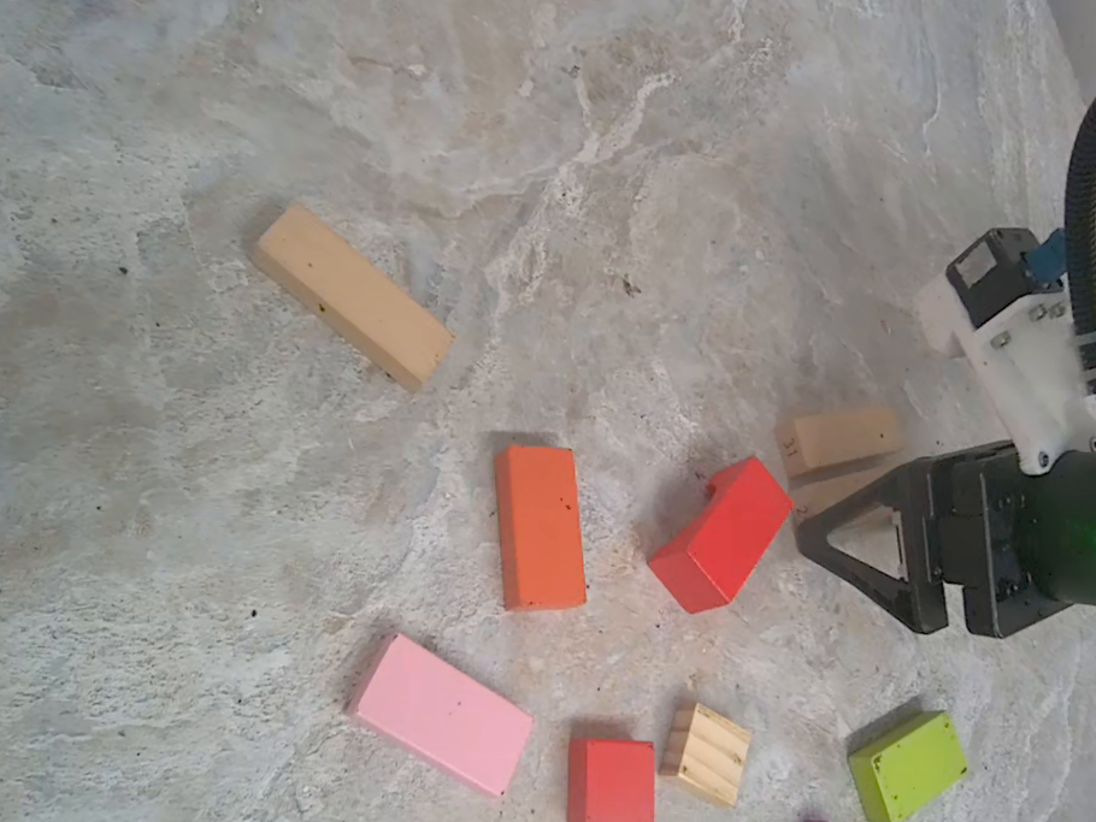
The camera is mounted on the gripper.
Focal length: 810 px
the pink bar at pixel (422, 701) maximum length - 2.4 in
